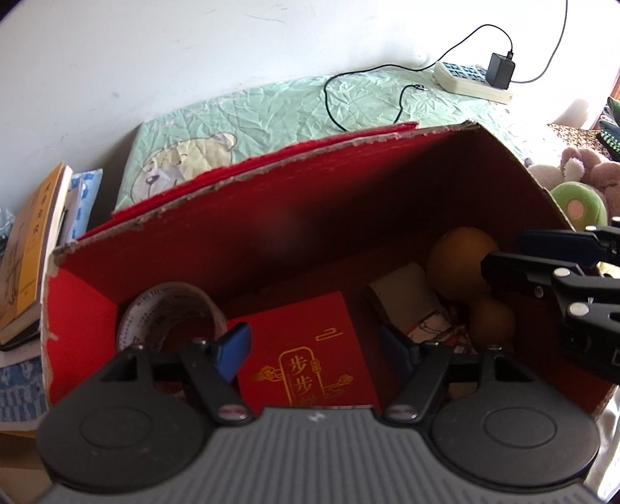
Seen from the camera, pixel (283, 399) lies at a depth of 159 millimeters.
Seen from the camera, pixel (409, 272) lies at a depth of 217 millimeters.
Seen from the camera, pixel (270, 273) lies at a depth of 229 millimeters.
Seen from the camera, pixel (364, 341) lies at a depth of 220 millimeters.
Seen from the camera, pixel (347, 49) lies at a depth of 429 millimeters.
Seen from the camera, pixel (477, 332) lies at a depth of 182 millimeters.
Measured in 3D, the distance from pixel (283, 399) to pixel (270, 273) is 103 millimeters.
